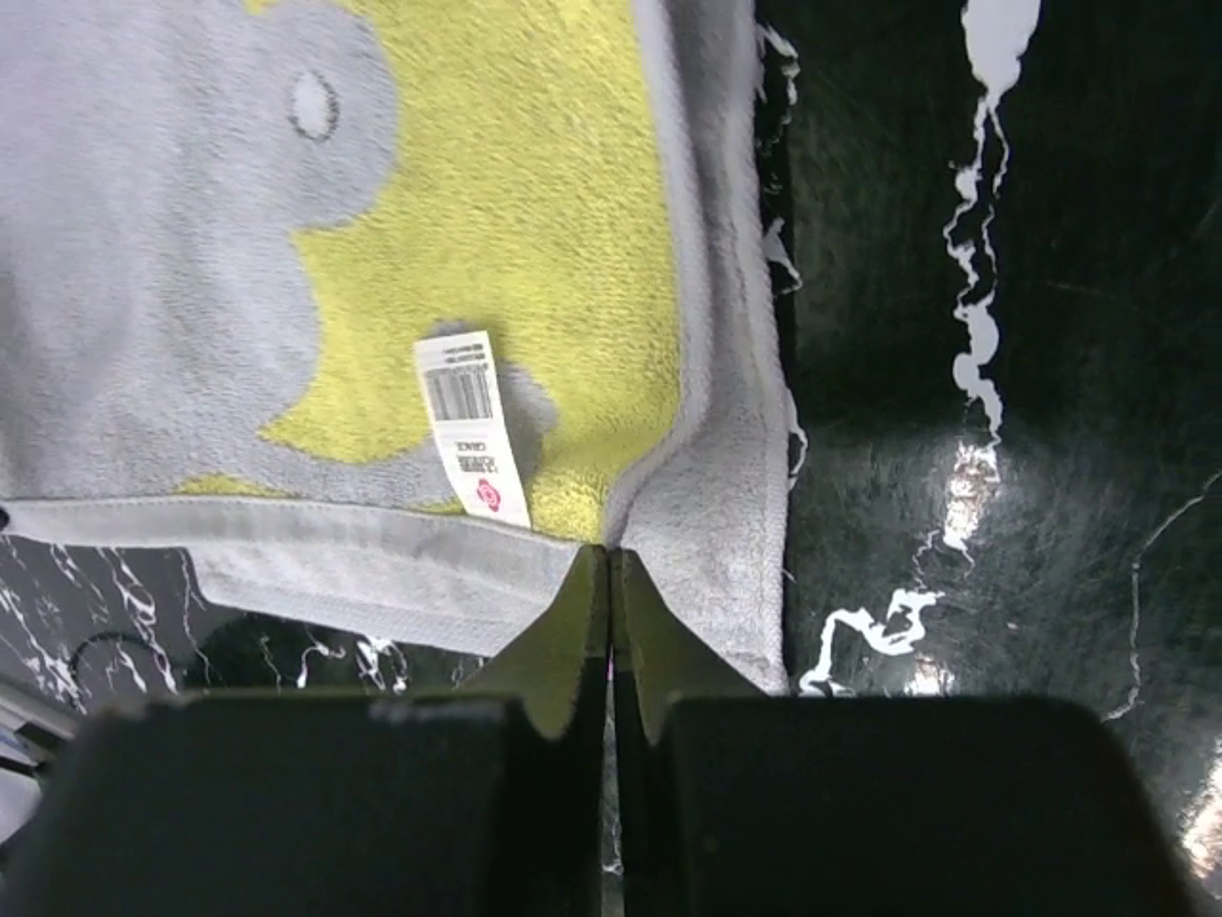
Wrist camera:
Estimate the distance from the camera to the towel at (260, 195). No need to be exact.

Approximately 7 inches.

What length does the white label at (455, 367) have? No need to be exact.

Approximately 2 inches.

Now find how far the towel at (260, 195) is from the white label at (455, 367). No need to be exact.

Approximately 3 inches.

